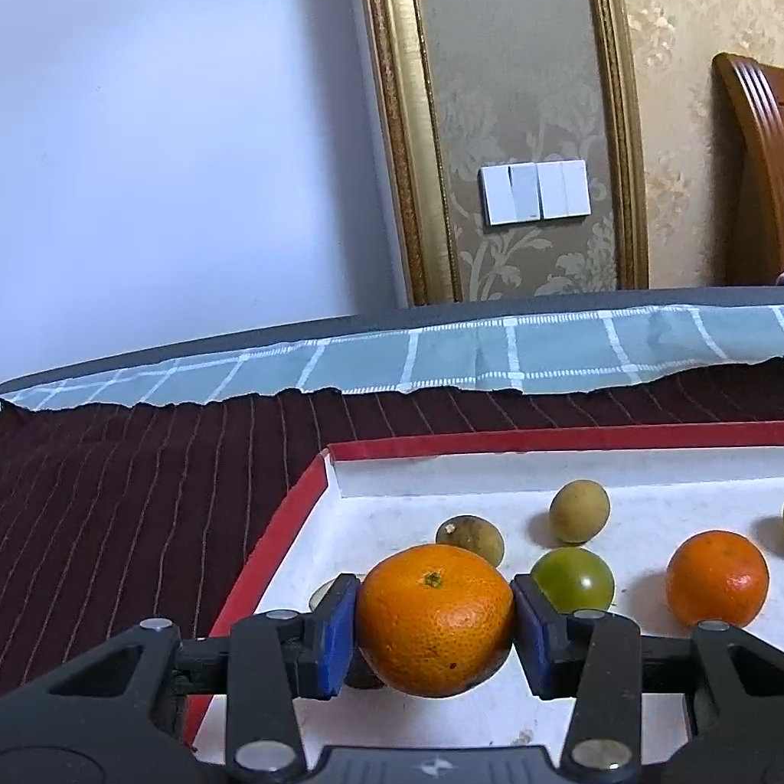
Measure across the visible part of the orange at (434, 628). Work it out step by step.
Real size ≈ 3.8 cm
Endpoints: (434, 544), (434, 697)
Size in the image = 697 - 544 = 153 px
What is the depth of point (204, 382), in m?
0.523
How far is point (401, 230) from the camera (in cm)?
77.0
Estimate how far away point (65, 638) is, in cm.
24.2
